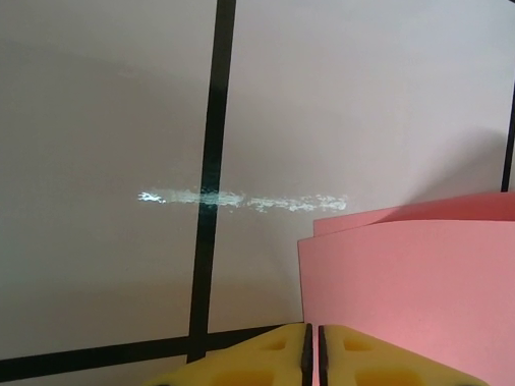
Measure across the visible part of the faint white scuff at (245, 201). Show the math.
Physical span: about 4.8 cm
Endpoints: (137, 198), (346, 205)
Apparent span = sqrt((346 - 137)^2 + (205 - 198)^2) = 209 px
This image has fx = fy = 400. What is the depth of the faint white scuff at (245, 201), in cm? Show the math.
Distance from the camera = focal length * physical span / apparent span = 400 * 4.8 / 209 = 9.2 cm
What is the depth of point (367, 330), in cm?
10.6
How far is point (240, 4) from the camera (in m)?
0.08
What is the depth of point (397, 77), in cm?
10.5
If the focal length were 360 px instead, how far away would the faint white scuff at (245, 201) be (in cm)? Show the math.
Distance from the camera = focal length * physical span / apparent span = 360 * 4.8 / 209 = 8.3 cm
